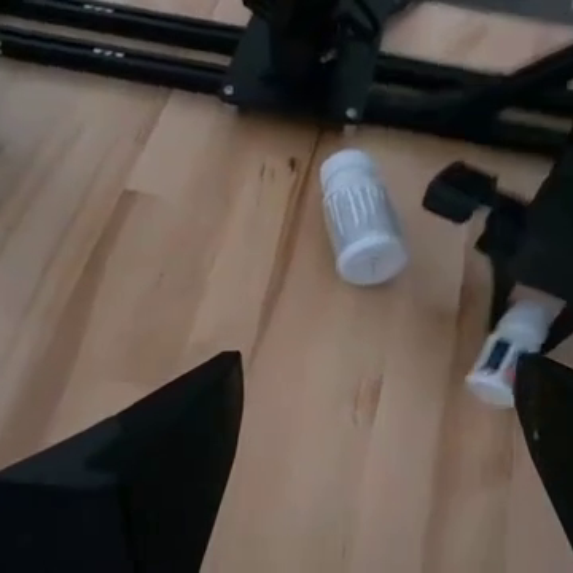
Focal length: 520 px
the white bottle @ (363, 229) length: 10.5 centimeters
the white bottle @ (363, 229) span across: 4.6 centimeters
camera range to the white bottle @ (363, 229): 35.2 centimeters
